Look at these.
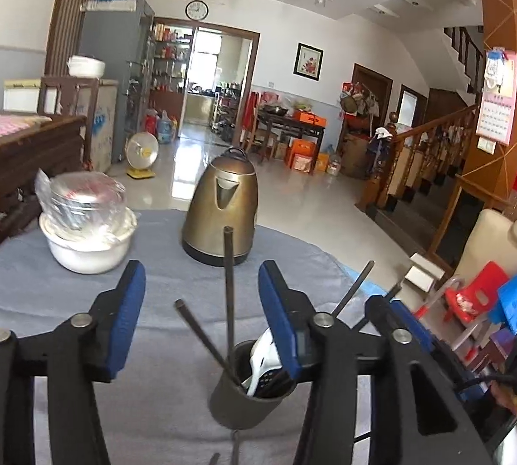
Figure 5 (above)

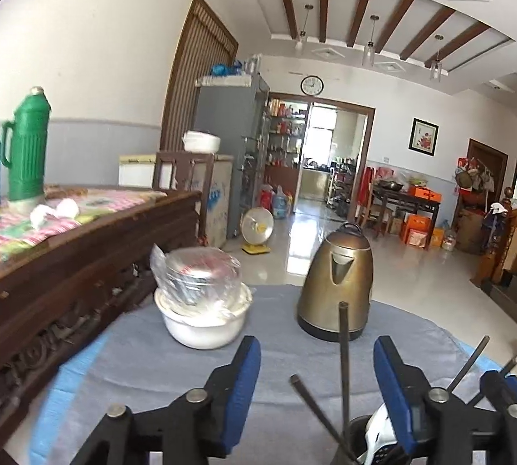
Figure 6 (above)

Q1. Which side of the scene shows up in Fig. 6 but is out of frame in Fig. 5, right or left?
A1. left

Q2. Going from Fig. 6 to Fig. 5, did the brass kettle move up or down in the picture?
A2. up

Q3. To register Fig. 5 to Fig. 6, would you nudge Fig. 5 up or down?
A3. down

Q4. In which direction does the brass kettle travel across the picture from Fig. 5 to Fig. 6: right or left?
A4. right

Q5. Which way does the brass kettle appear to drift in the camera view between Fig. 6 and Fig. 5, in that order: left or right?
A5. left

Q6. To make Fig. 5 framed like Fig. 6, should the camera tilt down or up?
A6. up

